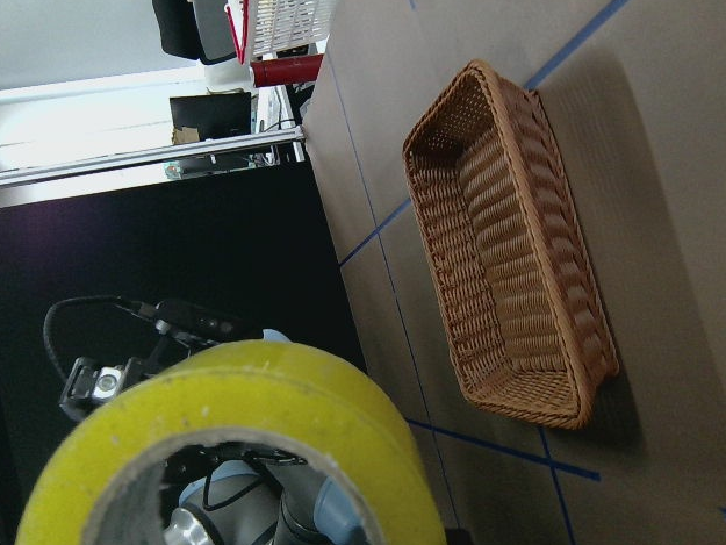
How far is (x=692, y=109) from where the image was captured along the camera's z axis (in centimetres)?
36.1

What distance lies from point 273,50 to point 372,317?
27.95 inches

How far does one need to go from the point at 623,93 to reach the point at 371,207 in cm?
68.9

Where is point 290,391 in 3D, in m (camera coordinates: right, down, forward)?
(-0.013, 0.022, 0.101)

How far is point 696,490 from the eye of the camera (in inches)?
17.11

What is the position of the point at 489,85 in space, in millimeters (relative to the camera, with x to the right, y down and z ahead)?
(110, -163, 466)

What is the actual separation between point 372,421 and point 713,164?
35.6 centimetres

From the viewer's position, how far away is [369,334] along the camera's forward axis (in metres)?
1.31

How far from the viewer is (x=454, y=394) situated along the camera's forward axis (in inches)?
34.70

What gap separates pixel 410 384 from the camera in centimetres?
109.1

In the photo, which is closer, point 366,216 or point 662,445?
point 662,445

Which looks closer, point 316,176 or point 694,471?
point 694,471

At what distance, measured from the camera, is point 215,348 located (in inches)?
4.95

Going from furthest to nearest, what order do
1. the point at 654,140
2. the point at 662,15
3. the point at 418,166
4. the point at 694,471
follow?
the point at 418,166 → the point at 694,471 → the point at 654,140 → the point at 662,15

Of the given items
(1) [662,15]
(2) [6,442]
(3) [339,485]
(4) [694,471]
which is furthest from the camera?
(2) [6,442]

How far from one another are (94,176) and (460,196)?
4.029 feet

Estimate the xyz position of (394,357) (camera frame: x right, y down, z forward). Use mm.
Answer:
(68, 184, 1166)

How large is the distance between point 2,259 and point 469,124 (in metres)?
1.20

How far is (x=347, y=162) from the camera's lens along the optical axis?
115.8cm

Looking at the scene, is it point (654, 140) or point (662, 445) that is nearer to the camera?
point (654, 140)

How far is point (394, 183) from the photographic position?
92.8 centimetres

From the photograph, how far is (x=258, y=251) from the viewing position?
1.44 meters

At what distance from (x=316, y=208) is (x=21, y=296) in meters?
0.76
